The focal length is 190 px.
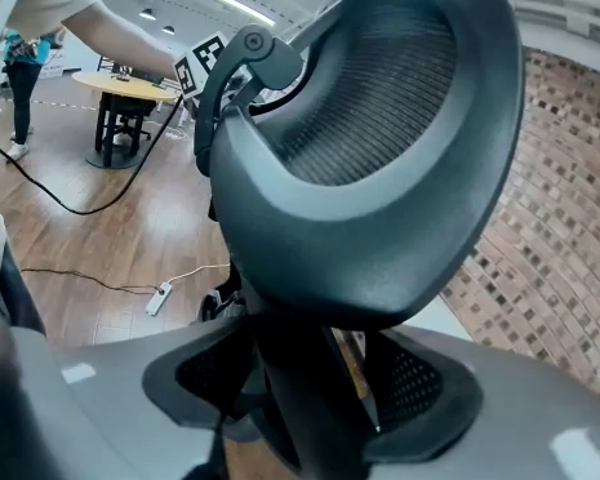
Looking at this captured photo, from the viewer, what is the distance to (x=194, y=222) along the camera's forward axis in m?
1.535

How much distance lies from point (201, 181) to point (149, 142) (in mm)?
1052

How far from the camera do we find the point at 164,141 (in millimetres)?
2226

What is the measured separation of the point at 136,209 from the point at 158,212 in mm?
174

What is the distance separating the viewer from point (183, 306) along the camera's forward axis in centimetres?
101.7

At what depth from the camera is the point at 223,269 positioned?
4.516 feet

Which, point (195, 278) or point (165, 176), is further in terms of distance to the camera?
point (165, 176)

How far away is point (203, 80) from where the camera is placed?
0.206 m

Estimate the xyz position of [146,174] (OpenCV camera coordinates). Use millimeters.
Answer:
(-1528, -611, 1591)

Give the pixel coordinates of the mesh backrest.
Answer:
(372,85)

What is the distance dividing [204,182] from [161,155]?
0.692 metres

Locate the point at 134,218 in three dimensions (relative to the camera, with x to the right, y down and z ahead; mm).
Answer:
(-1226, -134, 1205)

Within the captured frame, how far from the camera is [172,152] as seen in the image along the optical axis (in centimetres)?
212.3

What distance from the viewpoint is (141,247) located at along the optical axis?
3.609 feet

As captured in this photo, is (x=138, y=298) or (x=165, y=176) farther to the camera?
(x=165, y=176)

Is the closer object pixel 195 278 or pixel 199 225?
pixel 195 278

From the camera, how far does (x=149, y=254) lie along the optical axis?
1098mm
